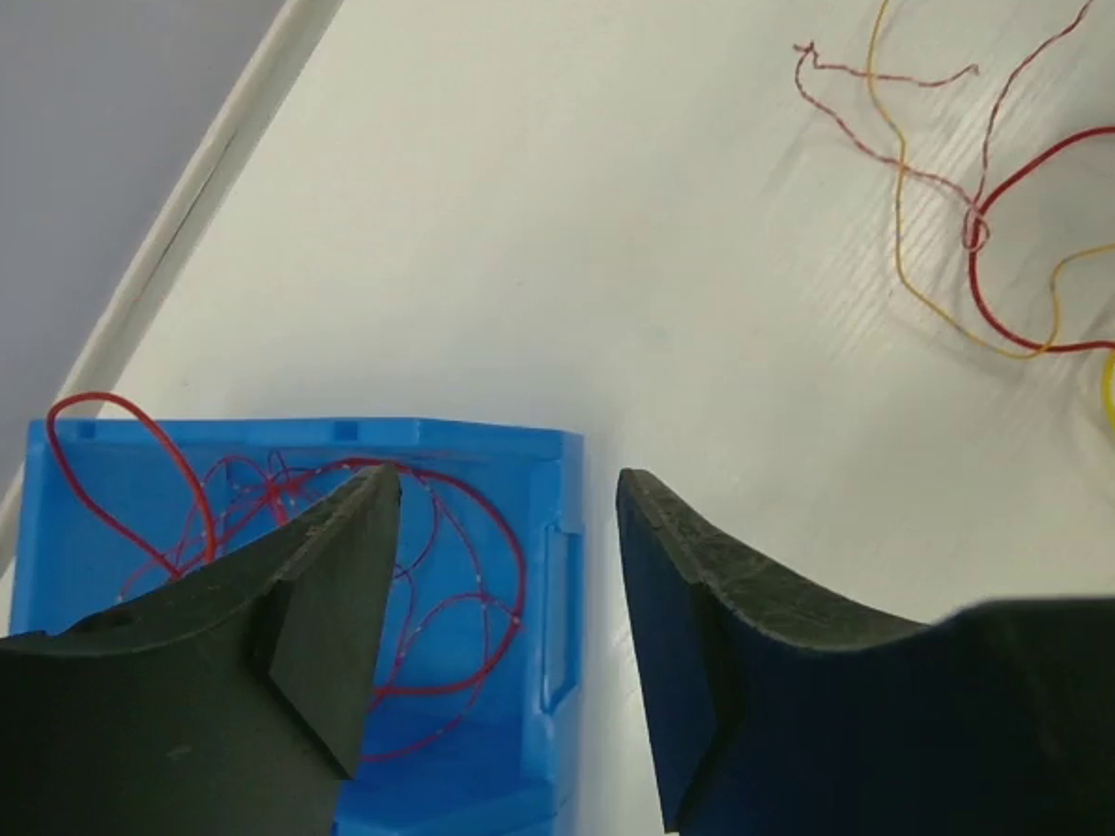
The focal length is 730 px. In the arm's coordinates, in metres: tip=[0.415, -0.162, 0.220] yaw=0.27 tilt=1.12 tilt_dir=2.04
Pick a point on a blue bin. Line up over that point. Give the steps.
Blue bin: pixel (498, 775)
Spot straight below the gripper: (687, 513)
Offset right in the image ≈ -0.070 m
Offset up in the image ≈ -0.104 m
Image right, in the arm's axes = (cos(yaw), sin(yaw)) = (cos(0.27), sin(0.27)) = (0.964, 0.267)
Image up, in the arm's axes = (-sin(yaw), cos(yaw)) = (-0.267, 0.964)
Move = offset right × image right + offset up × image up = -0.070 × (0.964, 0.267) + (-0.104) × (-0.267, 0.964) = (-0.040, -0.119) m
Target = tip + move = (0.415, -0.162) + (-0.040, -0.119) = (0.375, -0.281) m
Length of the move = √((-0.040)² + (-0.119)²) = 0.126 m
Lined up before the move (within 0.02 m)? 0.126 ≥ 0.02, so no
